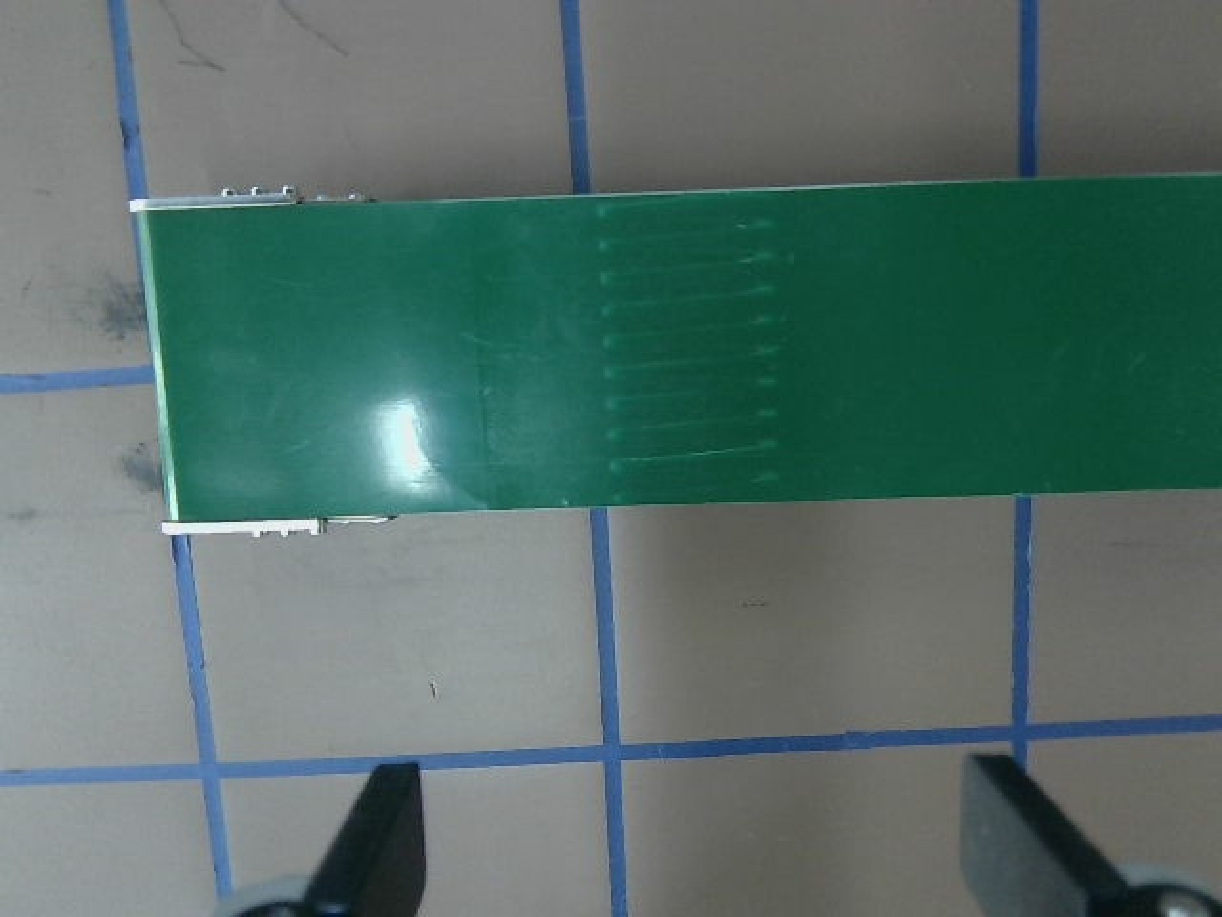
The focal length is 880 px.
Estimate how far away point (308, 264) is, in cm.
41.7
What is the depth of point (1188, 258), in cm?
41.6
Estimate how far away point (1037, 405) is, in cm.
42.5
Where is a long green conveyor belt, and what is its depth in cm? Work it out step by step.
Pixel: (978, 335)
Edge pixels: (679, 194), (689, 501)
Apparent size = sqrt((689 - 679)**2 + (501 - 194)**2) = 307 px
Real size ~ 14.6 cm
Distance from the camera = focal length * real size / apparent size = 880 * 14.6 / 307 = 41.9 cm
